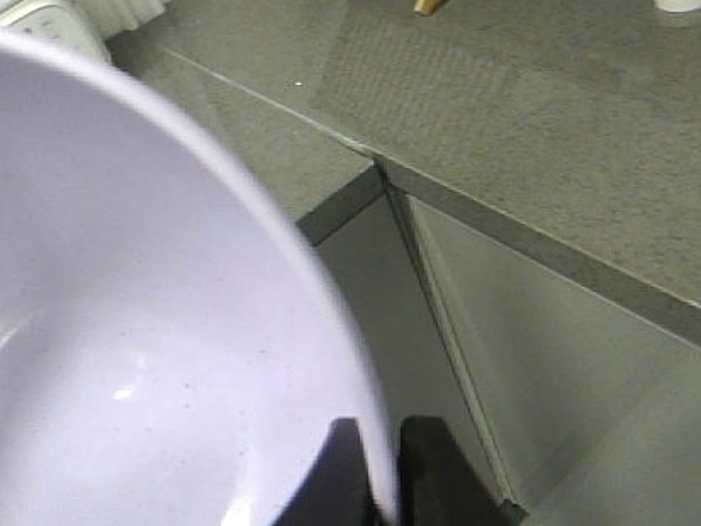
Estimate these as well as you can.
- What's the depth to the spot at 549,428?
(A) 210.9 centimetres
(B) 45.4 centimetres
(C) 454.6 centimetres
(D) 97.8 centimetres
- D
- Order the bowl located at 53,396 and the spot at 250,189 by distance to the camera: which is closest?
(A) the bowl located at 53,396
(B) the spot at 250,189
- B
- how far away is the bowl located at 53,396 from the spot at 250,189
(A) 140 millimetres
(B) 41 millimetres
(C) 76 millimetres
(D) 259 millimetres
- C
